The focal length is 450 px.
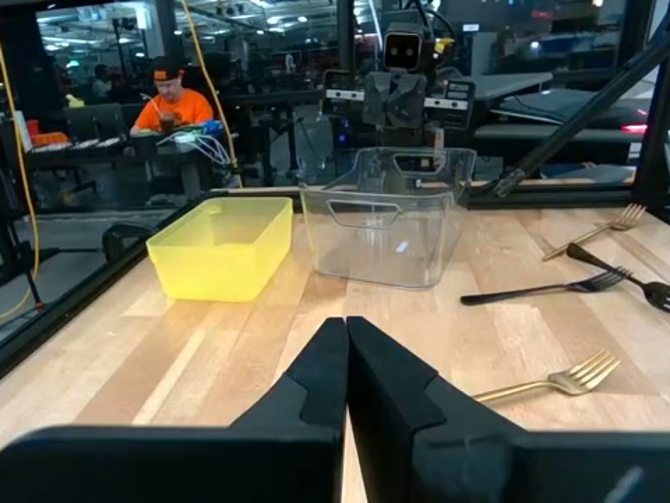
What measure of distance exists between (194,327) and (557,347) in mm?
332

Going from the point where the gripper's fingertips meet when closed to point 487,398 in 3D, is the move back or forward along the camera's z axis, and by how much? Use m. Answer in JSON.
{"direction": "forward", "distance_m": 0.222}

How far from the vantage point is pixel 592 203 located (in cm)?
71.9

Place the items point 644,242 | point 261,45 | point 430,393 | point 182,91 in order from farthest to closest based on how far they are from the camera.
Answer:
1. point 261,45
2. point 182,91
3. point 644,242
4. point 430,393

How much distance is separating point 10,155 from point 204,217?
6.610ft

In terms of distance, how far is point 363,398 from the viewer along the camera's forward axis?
8.1 cm

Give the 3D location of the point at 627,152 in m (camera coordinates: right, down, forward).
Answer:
(0.545, -0.184, 0.888)

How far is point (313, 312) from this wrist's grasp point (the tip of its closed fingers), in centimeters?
35.6

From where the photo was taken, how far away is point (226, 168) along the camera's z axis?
225.9 cm

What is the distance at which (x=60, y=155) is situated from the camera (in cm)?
198.7

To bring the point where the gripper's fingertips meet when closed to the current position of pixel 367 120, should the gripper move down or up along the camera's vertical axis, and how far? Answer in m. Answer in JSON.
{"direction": "up", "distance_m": 0.176}

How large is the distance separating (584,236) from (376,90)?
332 millimetres

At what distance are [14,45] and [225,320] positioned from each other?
3.64m

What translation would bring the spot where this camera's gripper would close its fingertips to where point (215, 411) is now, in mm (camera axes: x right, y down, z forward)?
(-92, 101, 224)

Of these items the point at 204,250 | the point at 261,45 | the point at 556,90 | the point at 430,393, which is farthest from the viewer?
the point at 261,45

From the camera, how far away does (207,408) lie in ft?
1.11

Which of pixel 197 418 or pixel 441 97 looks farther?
pixel 441 97

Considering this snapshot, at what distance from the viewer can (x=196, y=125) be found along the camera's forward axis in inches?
95.85

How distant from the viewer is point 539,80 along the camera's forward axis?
1314 mm

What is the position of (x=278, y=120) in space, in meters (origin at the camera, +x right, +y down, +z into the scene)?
(-0.396, -0.900, 3.110)

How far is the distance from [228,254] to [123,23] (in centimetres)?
338.1

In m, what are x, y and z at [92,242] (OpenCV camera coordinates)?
(-1.754, -0.066, 3.132)

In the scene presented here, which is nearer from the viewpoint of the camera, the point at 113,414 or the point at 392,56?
the point at 113,414

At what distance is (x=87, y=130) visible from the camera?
2.24 meters

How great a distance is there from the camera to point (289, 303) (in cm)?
48.0

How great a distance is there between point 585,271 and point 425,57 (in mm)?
305

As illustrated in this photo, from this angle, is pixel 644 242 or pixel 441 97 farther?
pixel 644 242
